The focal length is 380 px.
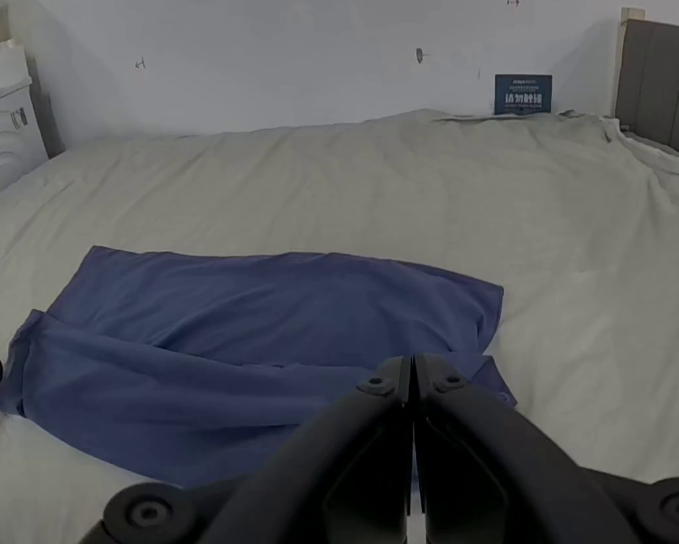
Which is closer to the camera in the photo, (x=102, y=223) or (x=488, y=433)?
(x=488, y=433)

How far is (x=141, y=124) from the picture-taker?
1.260 meters

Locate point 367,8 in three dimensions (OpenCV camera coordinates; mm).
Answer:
(48, -723, 867)

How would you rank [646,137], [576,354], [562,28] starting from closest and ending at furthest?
[576,354], [646,137], [562,28]

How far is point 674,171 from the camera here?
0.472 meters

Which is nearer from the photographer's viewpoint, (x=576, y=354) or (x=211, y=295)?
(x=576, y=354)

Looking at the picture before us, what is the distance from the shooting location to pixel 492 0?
773mm

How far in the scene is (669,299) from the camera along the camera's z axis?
12.62 inches

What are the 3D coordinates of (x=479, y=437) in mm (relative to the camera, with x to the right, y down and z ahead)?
(26, 34, 68)

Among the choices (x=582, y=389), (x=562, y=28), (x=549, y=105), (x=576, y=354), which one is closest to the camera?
(x=582, y=389)

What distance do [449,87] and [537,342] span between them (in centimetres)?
87.4

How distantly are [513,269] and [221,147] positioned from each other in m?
0.847

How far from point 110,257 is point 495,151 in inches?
30.22

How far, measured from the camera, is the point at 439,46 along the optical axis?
0.893 metres

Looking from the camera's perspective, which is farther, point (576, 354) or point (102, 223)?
point (102, 223)

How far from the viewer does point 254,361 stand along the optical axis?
15.82 inches

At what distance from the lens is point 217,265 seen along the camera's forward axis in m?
0.535

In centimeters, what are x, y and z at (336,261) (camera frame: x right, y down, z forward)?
(-0.4, -1.3, 46.5)

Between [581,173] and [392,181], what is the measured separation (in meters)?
0.352

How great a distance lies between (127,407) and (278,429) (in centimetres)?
18.3

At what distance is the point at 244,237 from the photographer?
58.6 centimetres

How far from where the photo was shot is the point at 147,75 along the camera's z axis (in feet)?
3.709

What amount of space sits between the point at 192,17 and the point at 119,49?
36.4 centimetres
